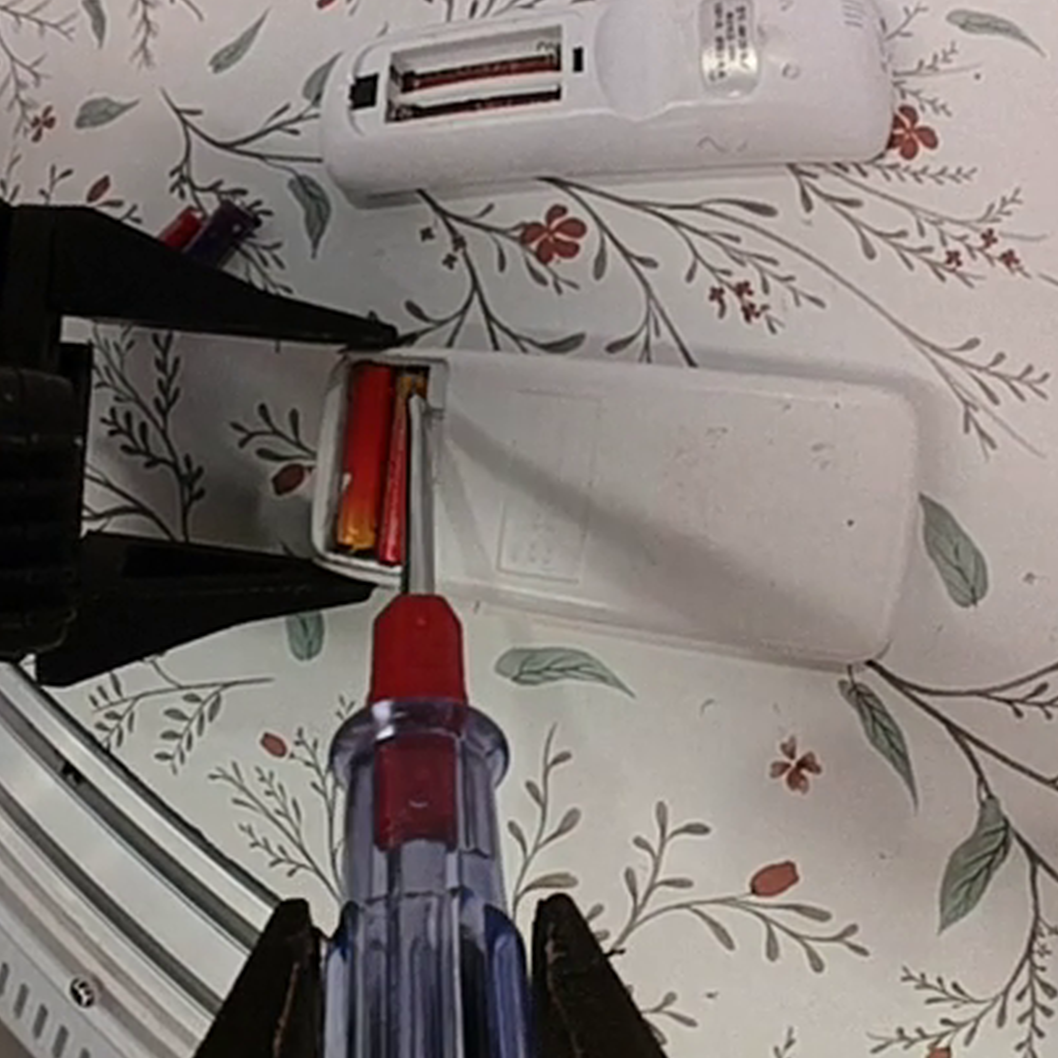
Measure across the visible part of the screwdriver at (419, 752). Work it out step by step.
True size ≈ 2.3 cm
Edge pixels: (331, 752), (506, 752)
Size in pixels = 506 − 331 = 175 px
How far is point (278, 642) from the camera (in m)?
0.228
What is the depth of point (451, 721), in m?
0.110
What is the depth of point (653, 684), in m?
0.185
